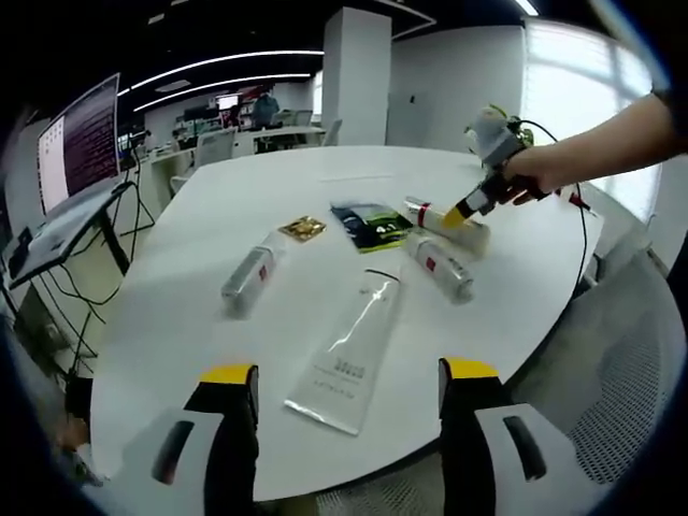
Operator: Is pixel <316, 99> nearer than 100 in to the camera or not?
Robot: no
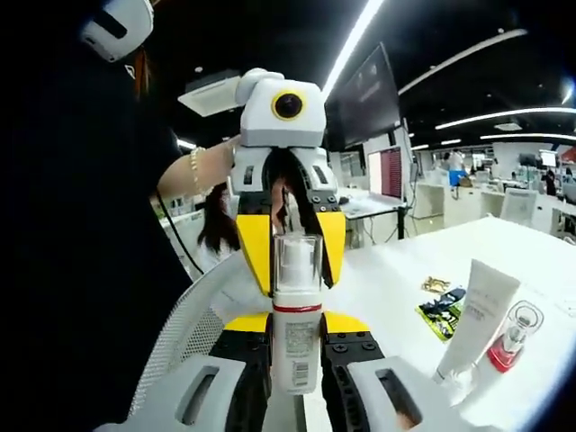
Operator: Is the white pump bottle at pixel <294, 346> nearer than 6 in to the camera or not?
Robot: yes
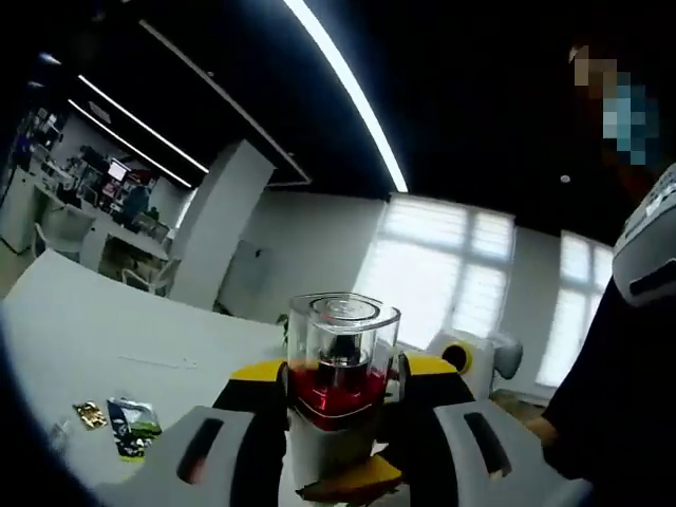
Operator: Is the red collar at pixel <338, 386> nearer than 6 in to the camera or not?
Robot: yes
